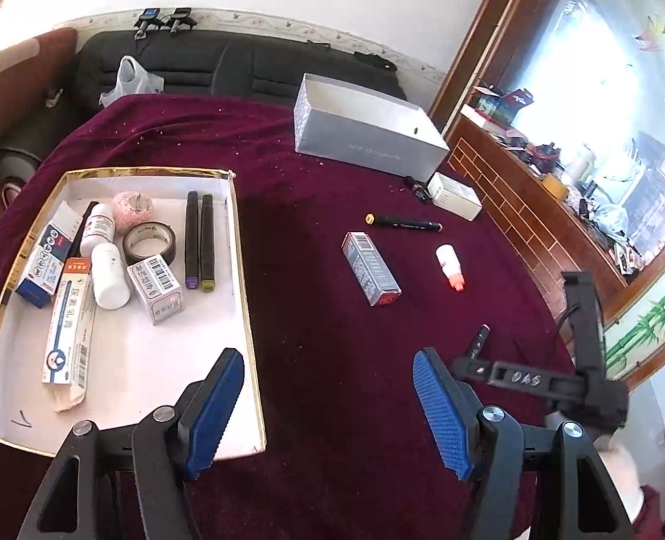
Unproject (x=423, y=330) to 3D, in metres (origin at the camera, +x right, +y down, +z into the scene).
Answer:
(0.103, 0.068, 0.330)

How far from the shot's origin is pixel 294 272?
1.062 ft

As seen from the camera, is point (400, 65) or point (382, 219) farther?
point (400, 65)

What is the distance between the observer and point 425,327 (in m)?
0.334

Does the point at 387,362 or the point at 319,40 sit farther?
the point at 319,40

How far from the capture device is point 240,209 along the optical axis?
1.183 ft

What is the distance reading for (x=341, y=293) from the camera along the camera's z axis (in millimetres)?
325

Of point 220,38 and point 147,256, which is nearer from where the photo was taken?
point 147,256

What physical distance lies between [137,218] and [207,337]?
0.498 ft

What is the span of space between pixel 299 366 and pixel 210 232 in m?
0.166

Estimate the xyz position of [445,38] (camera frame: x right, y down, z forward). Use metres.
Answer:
(0.672, -1.368, 1.312)

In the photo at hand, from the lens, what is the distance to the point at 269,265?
31.8cm

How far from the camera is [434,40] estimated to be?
1.321 m

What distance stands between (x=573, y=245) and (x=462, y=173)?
666 millimetres

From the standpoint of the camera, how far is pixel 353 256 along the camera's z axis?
0.353 meters

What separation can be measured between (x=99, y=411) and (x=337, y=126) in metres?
0.503

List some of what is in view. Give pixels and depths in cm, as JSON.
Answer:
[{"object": "brick-faced counter", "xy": [520, 209], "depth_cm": 100.4}, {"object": "open silver box", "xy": [364, 135], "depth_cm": 49.4}, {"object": "dark sofa", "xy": [226, 67], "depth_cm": 110.6}, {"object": "small white box", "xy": [454, 195], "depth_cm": 54.7}]

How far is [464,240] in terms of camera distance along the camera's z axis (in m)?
0.509
